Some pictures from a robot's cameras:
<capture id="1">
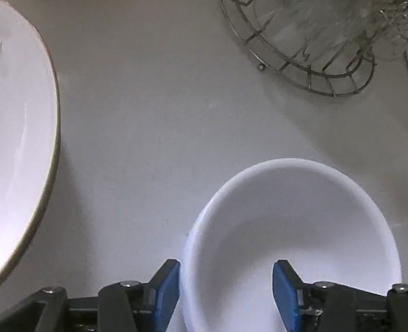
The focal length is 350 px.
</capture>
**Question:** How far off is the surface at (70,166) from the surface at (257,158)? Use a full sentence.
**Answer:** The direct distance between the surface at (257,158) and the surface at (70,166) works out to 4.8 inches.

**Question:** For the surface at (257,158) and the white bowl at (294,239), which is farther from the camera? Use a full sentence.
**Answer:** In terms of distance to the camera, between the surface at (257,158) and the white bowl at (294,239) the larger belongs to the surface at (257,158).

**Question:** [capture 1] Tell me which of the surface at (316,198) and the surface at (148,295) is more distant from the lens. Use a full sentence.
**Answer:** Given the surface at (316,198) and the surface at (148,295), the farther one from the lens is the surface at (316,198).

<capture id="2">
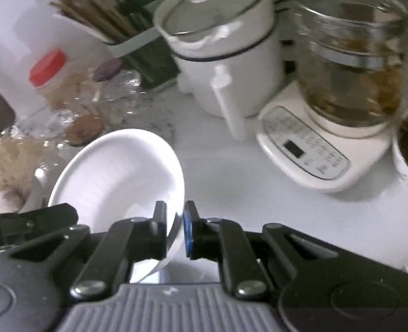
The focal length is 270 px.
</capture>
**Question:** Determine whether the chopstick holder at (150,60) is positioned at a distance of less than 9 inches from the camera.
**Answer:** nope

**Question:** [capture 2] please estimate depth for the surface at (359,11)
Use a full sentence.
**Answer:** Seen from the camera, the surface at (359,11) lies at a depth of 7.8 inches.

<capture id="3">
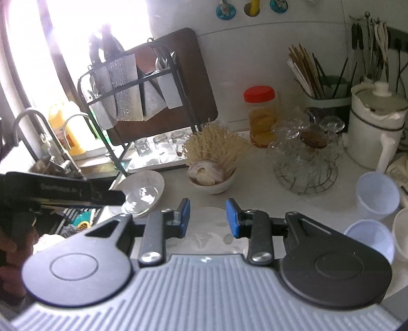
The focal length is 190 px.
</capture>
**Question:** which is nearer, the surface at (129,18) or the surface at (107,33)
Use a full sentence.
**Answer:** Depth-wise, of the surface at (129,18) and the surface at (107,33), the nearer is the surface at (107,33).

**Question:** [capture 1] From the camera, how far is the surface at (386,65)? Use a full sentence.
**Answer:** The distance from the camera to the surface at (386,65) is 13.1 inches.

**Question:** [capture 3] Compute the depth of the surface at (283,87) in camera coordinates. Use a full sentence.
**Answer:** Relative to the camera, the surface at (283,87) sits at a depth of 20.6 inches.

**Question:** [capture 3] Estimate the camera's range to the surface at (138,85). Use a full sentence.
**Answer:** The distance from the camera to the surface at (138,85) is 17.1 inches.

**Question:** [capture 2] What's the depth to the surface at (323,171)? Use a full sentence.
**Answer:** The surface at (323,171) has a depth from the camera of 12.5 inches.

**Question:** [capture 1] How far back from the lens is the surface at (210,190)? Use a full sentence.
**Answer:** In camera coordinates, the surface at (210,190) has a depth of 8.7 inches.

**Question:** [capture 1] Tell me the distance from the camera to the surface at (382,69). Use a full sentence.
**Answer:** Measured from the camera, the surface at (382,69) is 12.8 inches away.

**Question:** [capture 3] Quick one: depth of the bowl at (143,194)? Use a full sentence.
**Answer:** The camera sees the bowl at (143,194) at a depth of 20.9 inches.

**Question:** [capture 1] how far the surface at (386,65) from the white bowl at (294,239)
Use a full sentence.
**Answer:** The estimated distance from the white bowl at (294,239) to the surface at (386,65) is 9.9 inches.

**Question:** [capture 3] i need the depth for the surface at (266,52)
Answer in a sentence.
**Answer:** The distance between the camera and the surface at (266,52) comes out to 18.8 inches.

